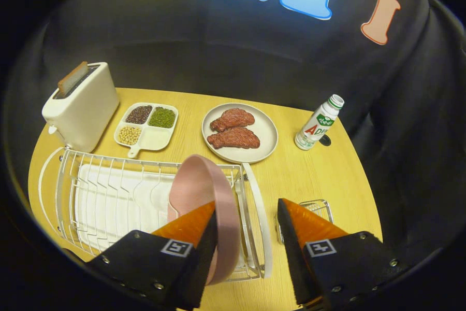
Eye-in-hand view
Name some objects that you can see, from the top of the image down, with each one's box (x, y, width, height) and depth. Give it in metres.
white bottle: [295, 94, 49, 56]; 0.395 m
white divided dish: [114, 102, 65, 57]; 0.369 m
white plate: [202, 103, 76, 60]; 0.493 m
raw meat piece: [210, 108, 45, 24]; 0.475 m
raw meat piece: [207, 127, 53, 22]; 0.436 m

